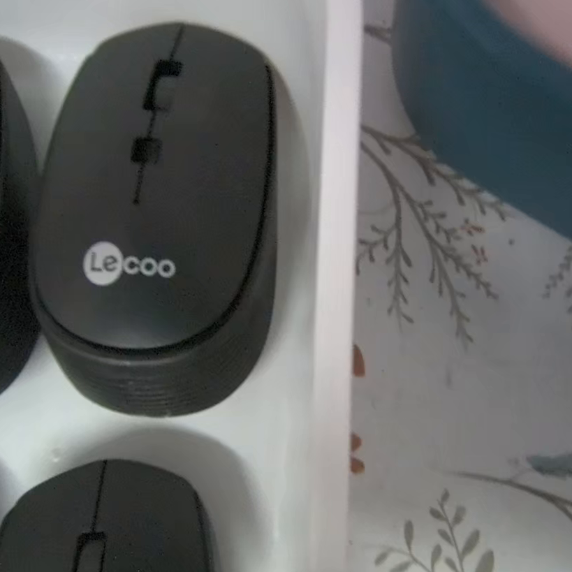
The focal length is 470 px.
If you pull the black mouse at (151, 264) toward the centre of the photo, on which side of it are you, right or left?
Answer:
Right
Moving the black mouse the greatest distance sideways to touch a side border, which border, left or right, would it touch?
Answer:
Right
